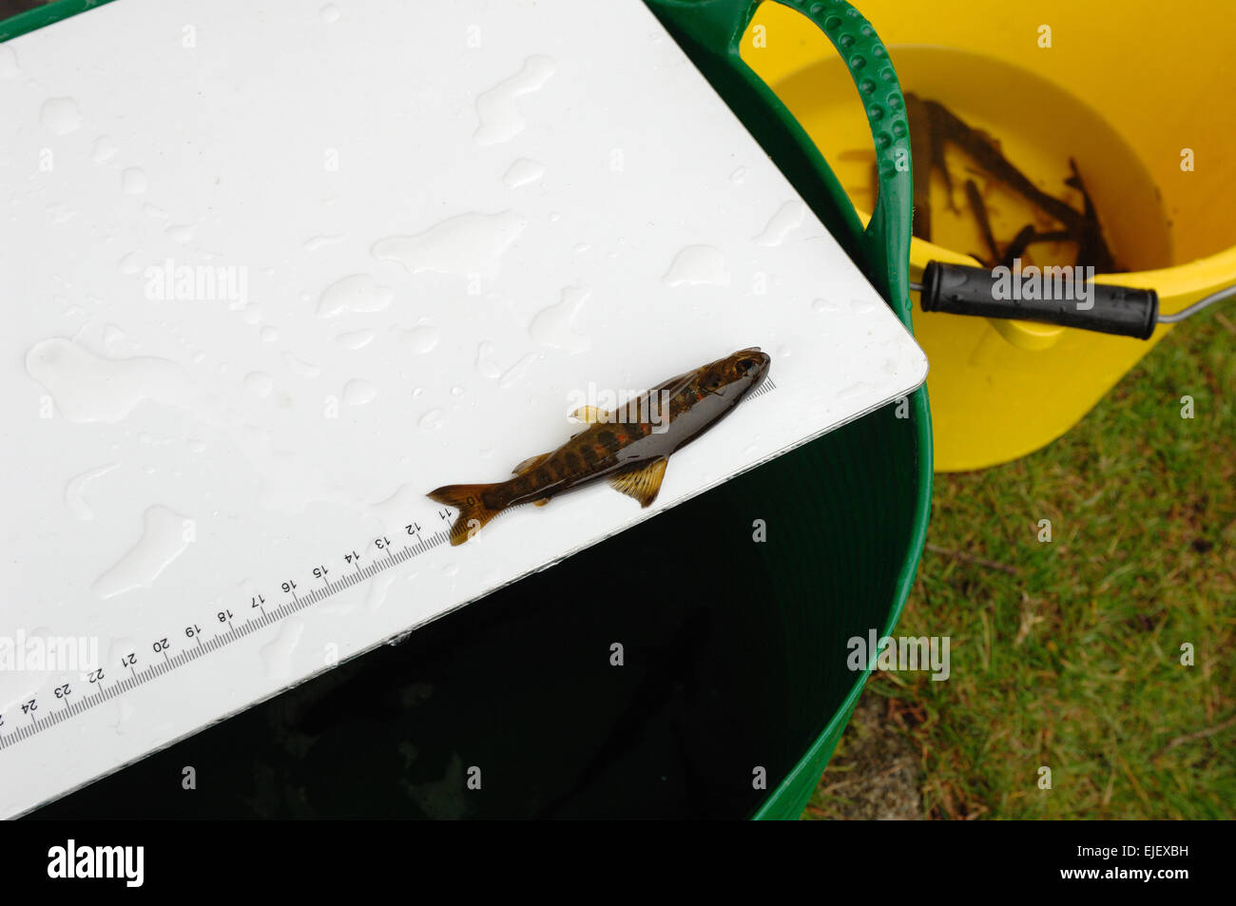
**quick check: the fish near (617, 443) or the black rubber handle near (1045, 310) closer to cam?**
The fish.

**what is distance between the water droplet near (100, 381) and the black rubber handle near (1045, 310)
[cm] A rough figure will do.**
31 cm.

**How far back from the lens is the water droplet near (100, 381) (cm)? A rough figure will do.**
38 cm.

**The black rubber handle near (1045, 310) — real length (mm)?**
79 mm.

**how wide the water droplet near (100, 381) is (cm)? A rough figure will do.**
2 cm.

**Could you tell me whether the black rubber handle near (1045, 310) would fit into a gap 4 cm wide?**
Yep.

